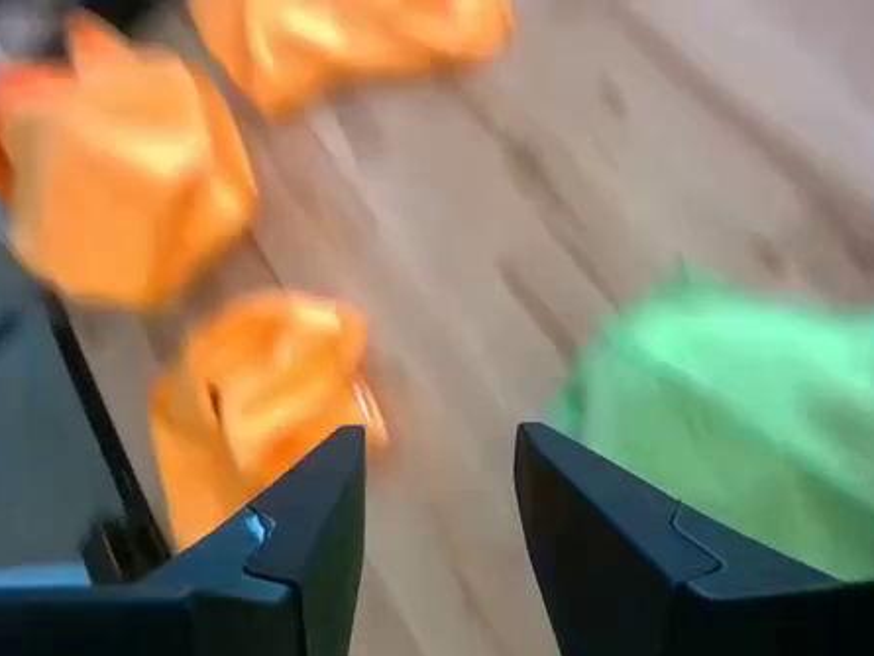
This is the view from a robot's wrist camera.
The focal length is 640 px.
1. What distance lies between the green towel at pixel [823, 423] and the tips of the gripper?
~0.179 m
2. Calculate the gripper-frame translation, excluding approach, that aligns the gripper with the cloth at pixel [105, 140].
left: 0.196 m / up: 0.038 m
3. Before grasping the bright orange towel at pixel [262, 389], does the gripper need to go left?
yep
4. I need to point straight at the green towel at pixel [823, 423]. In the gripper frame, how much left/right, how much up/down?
right: 0.139 m / down: 0.046 m
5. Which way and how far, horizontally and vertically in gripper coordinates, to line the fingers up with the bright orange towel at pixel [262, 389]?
left: 0.097 m / down: 0.116 m
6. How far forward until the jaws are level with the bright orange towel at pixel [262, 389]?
~0.287 m
